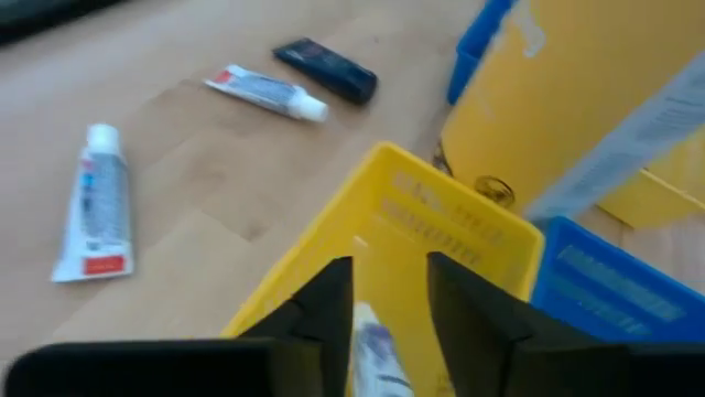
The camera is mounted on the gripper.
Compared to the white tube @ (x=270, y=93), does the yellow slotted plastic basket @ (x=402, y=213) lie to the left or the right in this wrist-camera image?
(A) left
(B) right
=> (B)
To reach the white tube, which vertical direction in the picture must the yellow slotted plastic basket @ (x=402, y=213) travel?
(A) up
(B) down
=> (A)
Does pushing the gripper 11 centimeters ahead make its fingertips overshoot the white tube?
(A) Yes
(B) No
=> (B)
